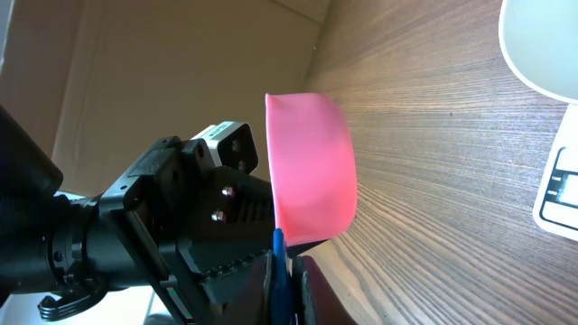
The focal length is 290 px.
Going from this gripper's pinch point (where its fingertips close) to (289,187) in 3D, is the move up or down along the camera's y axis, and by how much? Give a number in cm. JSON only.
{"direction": "up", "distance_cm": 2.5}

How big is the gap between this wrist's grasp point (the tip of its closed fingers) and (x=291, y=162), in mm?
38

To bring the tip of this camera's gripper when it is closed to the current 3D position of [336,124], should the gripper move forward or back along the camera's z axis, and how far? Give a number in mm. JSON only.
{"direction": "forward", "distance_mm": 24}

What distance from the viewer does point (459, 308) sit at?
0.878 ft

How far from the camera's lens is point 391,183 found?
1.317 feet

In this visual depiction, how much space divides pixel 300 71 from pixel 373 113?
427 millimetres

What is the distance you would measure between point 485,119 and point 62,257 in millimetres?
363

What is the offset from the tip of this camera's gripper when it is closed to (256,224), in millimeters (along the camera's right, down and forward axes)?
(-14, -4, 52)

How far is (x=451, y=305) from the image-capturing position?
276mm

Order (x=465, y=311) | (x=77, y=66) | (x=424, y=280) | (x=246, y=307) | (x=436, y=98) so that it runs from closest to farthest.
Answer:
(x=246, y=307) < (x=465, y=311) < (x=424, y=280) < (x=436, y=98) < (x=77, y=66)

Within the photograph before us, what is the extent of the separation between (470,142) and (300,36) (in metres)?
0.658

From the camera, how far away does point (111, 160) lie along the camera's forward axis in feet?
2.498

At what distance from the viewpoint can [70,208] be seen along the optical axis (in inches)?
6.73

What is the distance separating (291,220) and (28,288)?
6.56 inches

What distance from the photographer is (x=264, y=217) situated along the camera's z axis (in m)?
0.157

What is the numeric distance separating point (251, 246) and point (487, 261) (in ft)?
0.754

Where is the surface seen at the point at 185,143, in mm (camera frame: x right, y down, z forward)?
(-59, -11, 173)

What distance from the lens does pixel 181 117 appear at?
2.585 ft

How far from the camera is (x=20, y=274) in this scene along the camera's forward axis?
16.1cm

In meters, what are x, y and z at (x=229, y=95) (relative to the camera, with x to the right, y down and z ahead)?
(-0.156, -0.185, 0.814)

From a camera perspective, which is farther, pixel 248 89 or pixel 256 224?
pixel 248 89

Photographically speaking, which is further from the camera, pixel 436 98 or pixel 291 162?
pixel 436 98

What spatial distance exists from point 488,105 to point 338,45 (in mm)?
478

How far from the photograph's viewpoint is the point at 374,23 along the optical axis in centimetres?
57.1

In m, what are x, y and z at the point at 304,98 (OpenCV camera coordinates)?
(0.008, -0.027, 0.127)

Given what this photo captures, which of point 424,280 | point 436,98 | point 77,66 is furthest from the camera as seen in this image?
point 77,66

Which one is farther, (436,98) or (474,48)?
(436,98)
